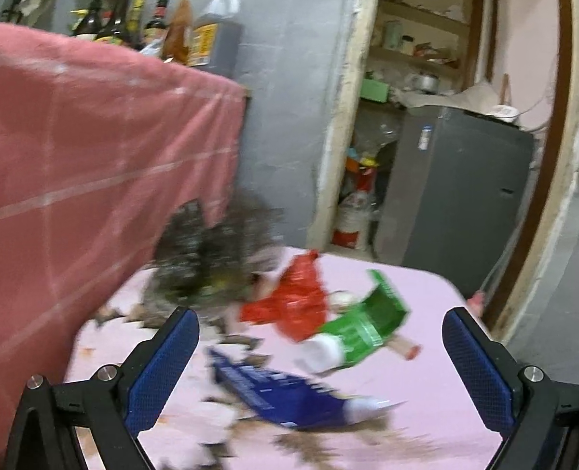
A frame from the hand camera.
Q1. Estimate the distance from the camera to pixel (110, 285). A rough figure will do.
A1. 11 inches

Q2. Of pixel (195, 379) and pixel (235, 87), which one is farther from the camera?
A2. pixel (235, 87)

Q3. camera to pixel (183, 379) distance pls
A rough figure will do.
A3. 8 inches

Q4. Tell me which of pixel (329, 16) and pixel (189, 195) sits nearer to the lens.
A4. pixel (189, 195)

Q5. What's the camera depth reading for pixel (85, 156)? A rough figure will do.
A5. 8 inches

Q6. I want to know how far pixel (110, 285) is from pixel (85, 156). A rough figure will do.
A6. 6 inches

Q7. what's the real distance pixel (235, 87) to pixel (195, 379)
A rough figure will do.
A7. 20 inches

